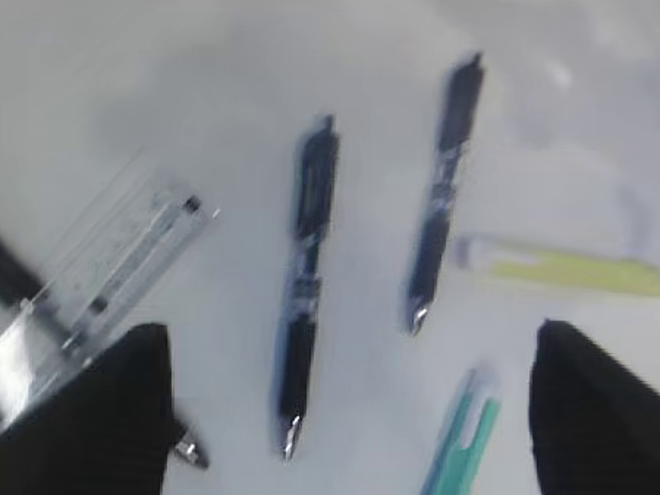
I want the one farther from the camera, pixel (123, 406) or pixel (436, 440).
pixel (436, 440)
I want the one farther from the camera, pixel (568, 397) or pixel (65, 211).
pixel (65, 211)
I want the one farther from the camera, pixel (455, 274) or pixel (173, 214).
pixel (455, 274)
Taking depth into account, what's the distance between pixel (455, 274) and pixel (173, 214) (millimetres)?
137
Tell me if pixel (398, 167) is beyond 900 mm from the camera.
Nope
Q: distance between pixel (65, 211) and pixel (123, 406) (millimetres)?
211
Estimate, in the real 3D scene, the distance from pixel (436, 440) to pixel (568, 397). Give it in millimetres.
238
